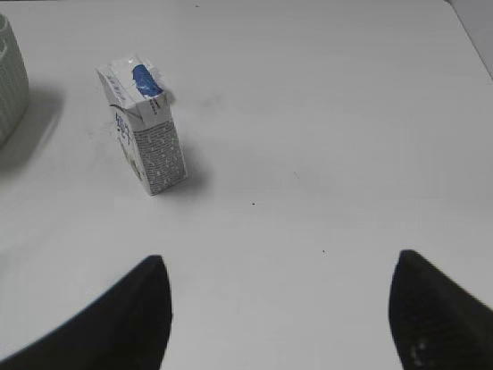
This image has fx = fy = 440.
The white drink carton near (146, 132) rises 10 centimeters from the tabletop.
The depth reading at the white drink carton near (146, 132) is 35 centimeters.
